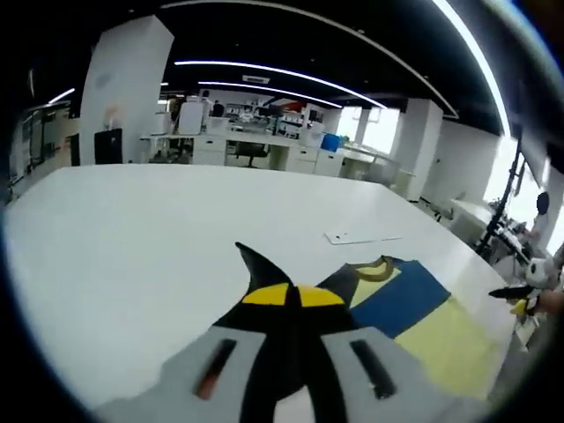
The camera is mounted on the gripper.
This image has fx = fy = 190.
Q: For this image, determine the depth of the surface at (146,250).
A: 28.0 centimetres.
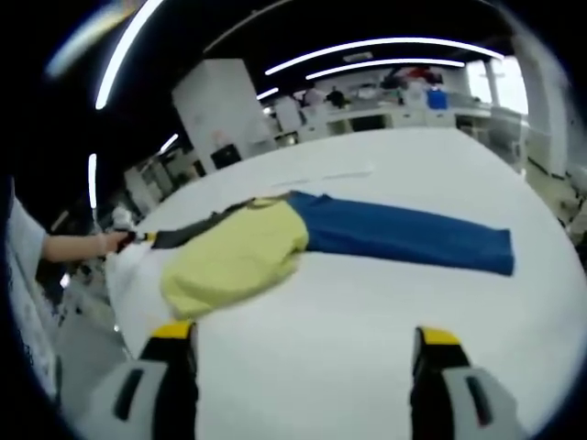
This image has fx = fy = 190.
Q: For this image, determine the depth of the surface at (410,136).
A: 63.7 centimetres.
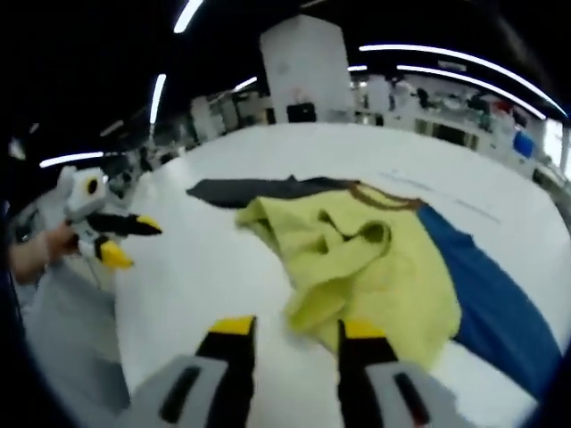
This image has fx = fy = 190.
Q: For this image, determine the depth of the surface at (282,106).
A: 258.7 centimetres.
